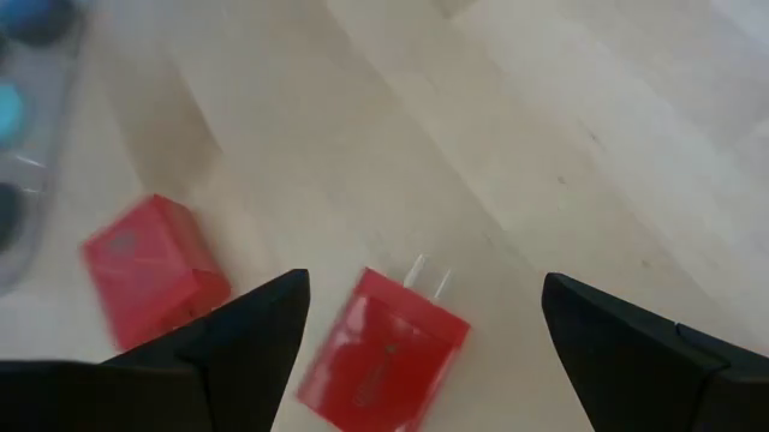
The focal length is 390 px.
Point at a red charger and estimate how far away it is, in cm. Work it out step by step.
Location: (375, 377)
Opposite edges: (330, 331), (437, 391)
Span in pixels = √((437 - 330)² + (391 - 331)²) = 123 px
Real span ≈ 4.4 cm
Depth = focal length · real span / span in pixels = 390 · 4.4 / 123 = 14.0 cm
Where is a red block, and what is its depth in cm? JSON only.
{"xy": [161, 282], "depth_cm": 16.5}
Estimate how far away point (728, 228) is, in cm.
15.1
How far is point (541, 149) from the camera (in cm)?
17.5
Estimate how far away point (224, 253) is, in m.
0.19
